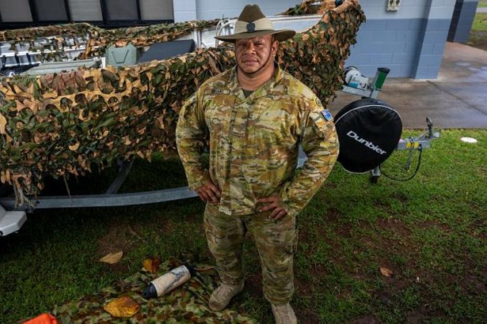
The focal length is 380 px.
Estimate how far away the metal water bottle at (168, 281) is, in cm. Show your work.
Endpoints: (142, 296), (193, 268)
Real size ~ 43.4 cm
Apparent size = sqrt((193 - 142)**2 + (296 - 268)**2) = 58 px
Distance from the camera = focal length * real size / apparent size = 380 * 43.4 / 58 = 284.3 cm
